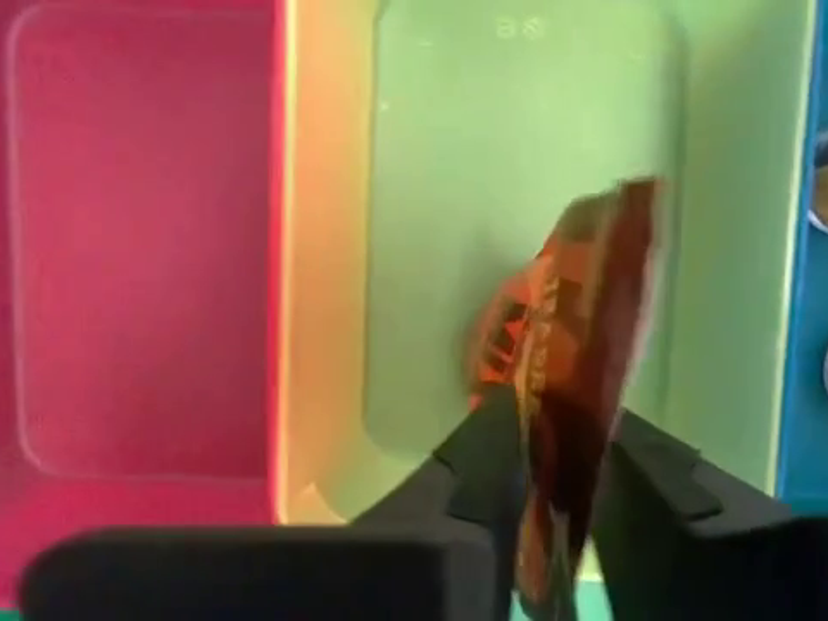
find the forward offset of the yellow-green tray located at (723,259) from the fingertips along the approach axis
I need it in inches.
2.9 in.
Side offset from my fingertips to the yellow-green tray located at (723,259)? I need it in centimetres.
Right by 6.0 cm.
